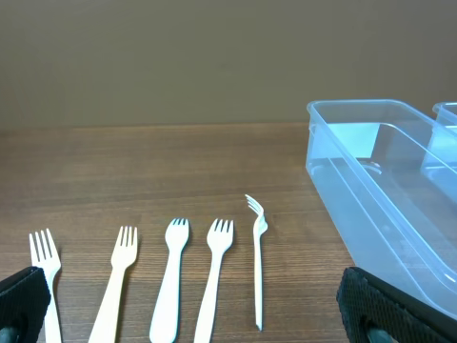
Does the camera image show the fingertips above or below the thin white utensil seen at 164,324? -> In the camera image, the fingertips are above the thin white utensil seen at 164,324.
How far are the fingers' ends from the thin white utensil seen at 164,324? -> About 19.1 centimeters from the thin white utensil seen at 164,324.
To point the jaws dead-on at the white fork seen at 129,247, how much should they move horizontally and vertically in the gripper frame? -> To center the white fork seen at 129,247 on the tool axis, the gripper moves 7.3 centimeters to the left and 15.0 centimeters down.
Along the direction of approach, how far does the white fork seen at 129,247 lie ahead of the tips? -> Estimated 19.7 centimeters.
